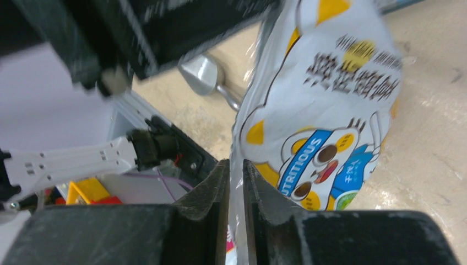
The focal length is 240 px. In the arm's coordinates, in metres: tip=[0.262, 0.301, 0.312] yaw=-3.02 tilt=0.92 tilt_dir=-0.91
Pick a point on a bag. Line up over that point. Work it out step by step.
Bag: at (330, 110)
Going straight down, the gripper lands at: (278, 163)
Gap right in the picture ≈ 0.038 m
Gap up in the picture ≈ 0.044 m
Picture right, in the arm's axes = (cos(yaw), sin(yaw)) = (cos(-3.02), sin(-3.02)) = (-0.993, -0.121)
Picture up, in the arm's axes = (-sin(yaw), cos(yaw)) = (0.121, -0.993)
Move = gap right × picture right + gap up × picture up = 0.038 × (-0.993, -0.121) + 0.044 × (0.121, -0.993) = (-0.032, -0.048) m
Goal = tip + move = (0.262, 0.301) + (-0.032, -0.048) = (0.230, 0.253) m
Length of the move = √((-0.032)² + (-0.048)²) = 0.058 m
Lined up before moving (within 0.02 m)? 0.058 ≥ 0.02, so no
